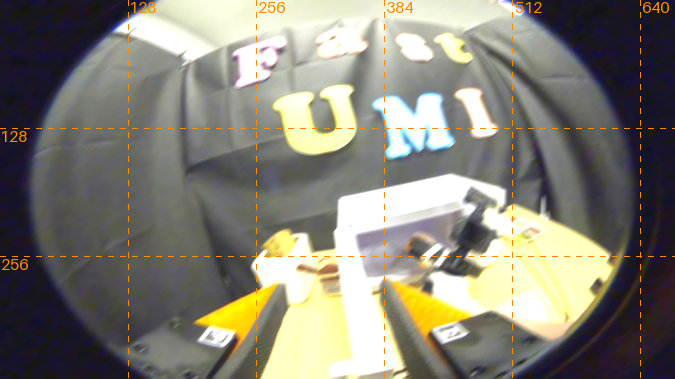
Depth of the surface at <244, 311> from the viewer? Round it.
9 cm
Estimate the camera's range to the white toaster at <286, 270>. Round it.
48 cm
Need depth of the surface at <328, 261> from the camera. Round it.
59 cm
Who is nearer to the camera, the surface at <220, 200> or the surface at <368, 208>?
the surface at <368, 208>
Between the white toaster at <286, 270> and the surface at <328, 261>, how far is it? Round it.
16 cm
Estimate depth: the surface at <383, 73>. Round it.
84 cm
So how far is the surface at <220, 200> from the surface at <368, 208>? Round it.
66 cm
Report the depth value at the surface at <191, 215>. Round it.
69 cm
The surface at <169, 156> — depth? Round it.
63 cm
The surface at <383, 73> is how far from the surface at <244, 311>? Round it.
110 cm
